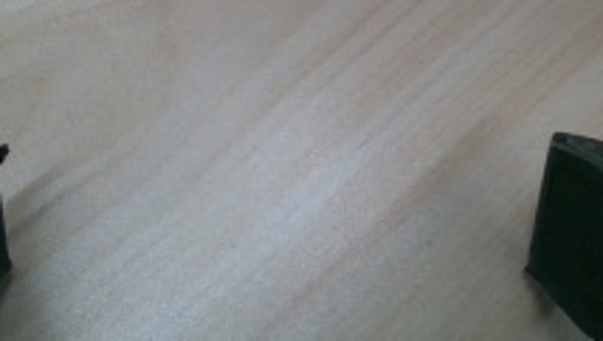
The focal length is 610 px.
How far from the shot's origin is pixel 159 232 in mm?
102

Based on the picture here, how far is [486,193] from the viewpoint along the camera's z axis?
0.114 metres

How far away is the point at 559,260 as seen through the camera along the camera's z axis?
0.301ft

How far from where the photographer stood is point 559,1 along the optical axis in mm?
134

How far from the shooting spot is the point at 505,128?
4.71 inches

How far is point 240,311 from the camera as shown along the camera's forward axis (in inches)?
3.89

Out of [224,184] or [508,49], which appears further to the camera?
[508,49]

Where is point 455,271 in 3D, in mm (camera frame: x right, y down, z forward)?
(25, 16, 107)

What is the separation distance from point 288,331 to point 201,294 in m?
0.015

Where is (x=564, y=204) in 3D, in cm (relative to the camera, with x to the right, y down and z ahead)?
(3.5, 0.4, 9.0)

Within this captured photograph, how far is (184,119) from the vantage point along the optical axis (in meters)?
0.111

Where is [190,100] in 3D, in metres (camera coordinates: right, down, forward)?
(-0.021, -0.013, 0.112)

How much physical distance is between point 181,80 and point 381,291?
0.170ft

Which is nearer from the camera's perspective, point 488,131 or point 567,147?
point 567,147

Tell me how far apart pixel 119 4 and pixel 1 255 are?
57 millimetres

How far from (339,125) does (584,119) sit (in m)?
0.046

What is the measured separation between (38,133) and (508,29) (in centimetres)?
9.5

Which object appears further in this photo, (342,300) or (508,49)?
(508,49)

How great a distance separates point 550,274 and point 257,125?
0.052 meters

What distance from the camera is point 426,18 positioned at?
127 millimetres

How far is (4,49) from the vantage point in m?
0.111
